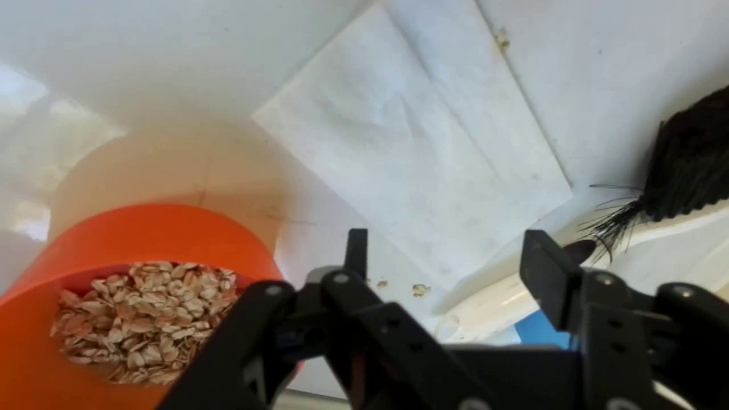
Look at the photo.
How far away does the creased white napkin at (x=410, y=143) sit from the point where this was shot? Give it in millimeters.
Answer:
about 195 millimetres
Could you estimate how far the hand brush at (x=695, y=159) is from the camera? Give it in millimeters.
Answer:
about 225 millimetres
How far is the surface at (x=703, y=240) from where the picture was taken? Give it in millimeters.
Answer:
about 342 millimetres
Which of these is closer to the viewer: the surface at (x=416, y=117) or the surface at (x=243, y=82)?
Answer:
the surface at (x=243, y=82)
